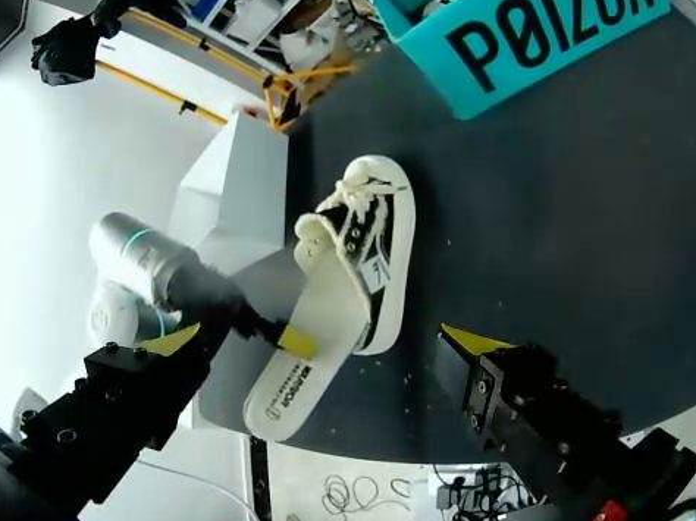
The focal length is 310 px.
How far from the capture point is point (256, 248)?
1.886 ft

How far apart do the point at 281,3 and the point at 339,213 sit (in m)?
2.25

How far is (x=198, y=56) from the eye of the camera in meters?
1.71

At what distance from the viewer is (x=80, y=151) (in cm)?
118.1

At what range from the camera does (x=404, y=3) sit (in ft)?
1.34

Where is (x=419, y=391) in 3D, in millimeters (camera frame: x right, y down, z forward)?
(81, 148, 322)

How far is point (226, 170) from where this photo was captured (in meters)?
0.52

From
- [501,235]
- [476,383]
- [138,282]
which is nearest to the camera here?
[476,383]

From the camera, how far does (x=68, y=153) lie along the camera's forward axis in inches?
44.22

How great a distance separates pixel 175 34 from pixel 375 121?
1.93 m

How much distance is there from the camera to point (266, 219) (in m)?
0.57

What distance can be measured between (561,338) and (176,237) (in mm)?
874

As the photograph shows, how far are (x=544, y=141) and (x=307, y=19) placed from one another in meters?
2.43

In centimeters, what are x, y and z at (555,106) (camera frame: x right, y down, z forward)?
(24.6, -16.6, 26.6)

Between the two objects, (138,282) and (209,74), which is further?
(209,74)

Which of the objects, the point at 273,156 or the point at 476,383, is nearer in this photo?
the point at 476,383

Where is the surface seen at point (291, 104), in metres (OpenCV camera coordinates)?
(-0.434, -1.216, 2.190)

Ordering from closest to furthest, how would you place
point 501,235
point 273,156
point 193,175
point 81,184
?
point 501,235, point 273,156, point 193,175, point 81,184

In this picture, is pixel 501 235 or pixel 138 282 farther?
pixel 138 282

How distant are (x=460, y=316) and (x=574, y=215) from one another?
159 millimetres

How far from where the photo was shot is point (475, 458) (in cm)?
25.3

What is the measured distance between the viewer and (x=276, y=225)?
581mm

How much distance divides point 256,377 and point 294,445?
162 mm
